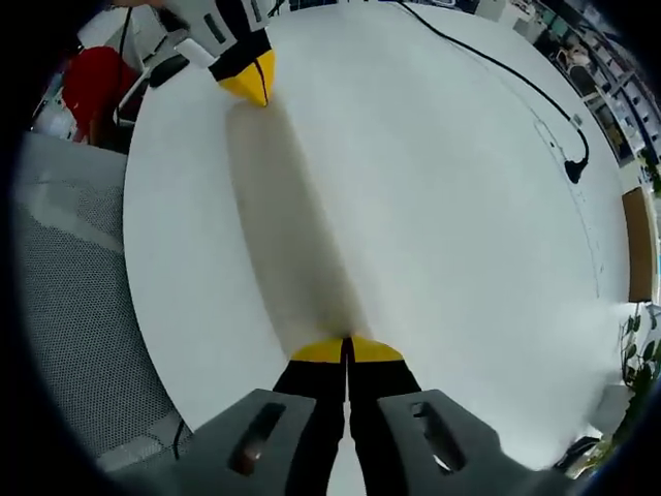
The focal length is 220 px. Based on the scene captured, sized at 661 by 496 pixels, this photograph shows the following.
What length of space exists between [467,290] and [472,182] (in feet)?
0.321

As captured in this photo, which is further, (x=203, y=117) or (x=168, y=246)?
(x=203, y=117)

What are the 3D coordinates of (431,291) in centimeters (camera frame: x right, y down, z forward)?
(6.8, 3.8, 15.4)

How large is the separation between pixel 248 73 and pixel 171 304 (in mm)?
205

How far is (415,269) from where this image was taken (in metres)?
0.157

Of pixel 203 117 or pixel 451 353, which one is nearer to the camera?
pixel 451 353

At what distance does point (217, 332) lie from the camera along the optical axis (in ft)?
0.486

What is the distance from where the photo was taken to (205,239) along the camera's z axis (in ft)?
0.527

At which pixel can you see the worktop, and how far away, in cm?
(433,207), 16.5 cm

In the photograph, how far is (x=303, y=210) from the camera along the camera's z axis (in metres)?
0.163

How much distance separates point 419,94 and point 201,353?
33.8 centimetres

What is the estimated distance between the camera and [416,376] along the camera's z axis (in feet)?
0.465

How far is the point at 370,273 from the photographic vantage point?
0.511ft

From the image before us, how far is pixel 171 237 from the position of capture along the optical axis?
16.3 centimetres

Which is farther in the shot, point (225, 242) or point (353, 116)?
point (353, 116)

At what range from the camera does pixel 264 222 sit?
16.0 cm

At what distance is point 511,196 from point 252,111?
27.8 cm

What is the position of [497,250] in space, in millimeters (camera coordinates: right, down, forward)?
(138, 7, 159)
